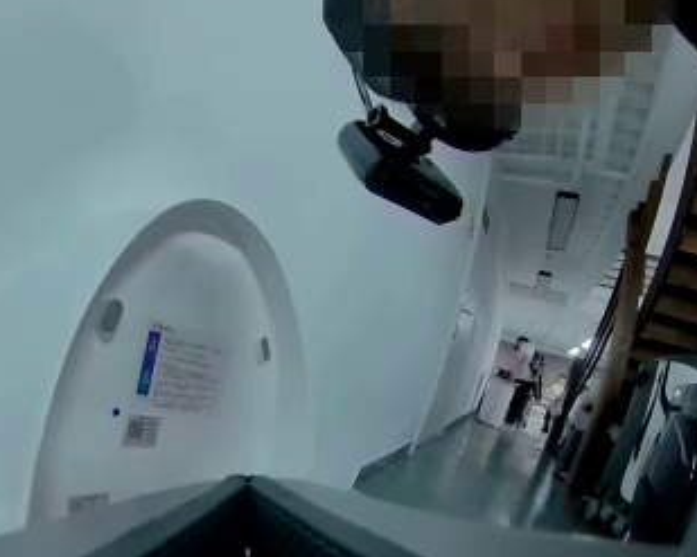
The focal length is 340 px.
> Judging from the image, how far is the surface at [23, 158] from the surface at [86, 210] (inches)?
3.4 in
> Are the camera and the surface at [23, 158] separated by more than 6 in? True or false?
true
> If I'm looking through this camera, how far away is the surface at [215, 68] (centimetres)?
43.8 cm
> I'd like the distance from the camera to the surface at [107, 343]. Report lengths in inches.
11.5 in
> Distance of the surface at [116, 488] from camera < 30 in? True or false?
true
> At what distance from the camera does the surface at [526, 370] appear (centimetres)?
554.5 cm
